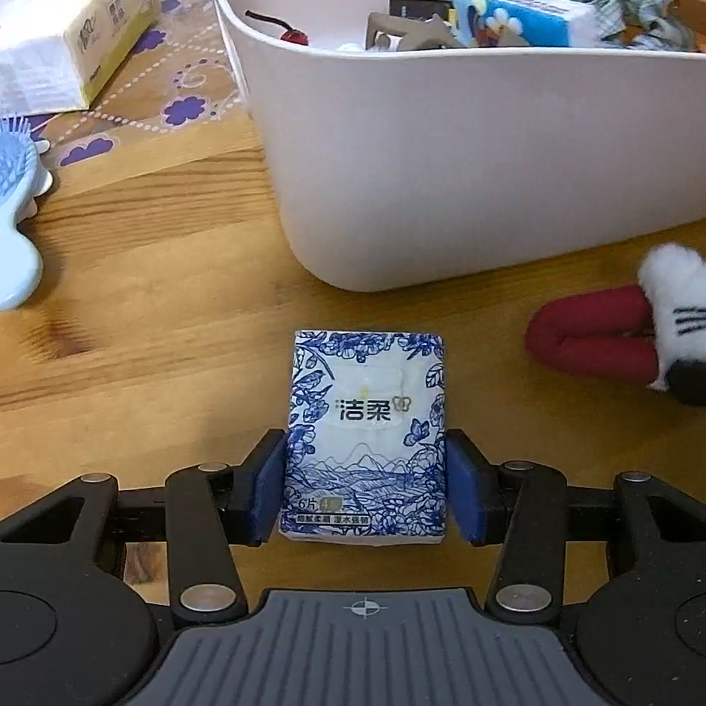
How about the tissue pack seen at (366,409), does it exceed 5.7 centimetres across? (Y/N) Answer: N
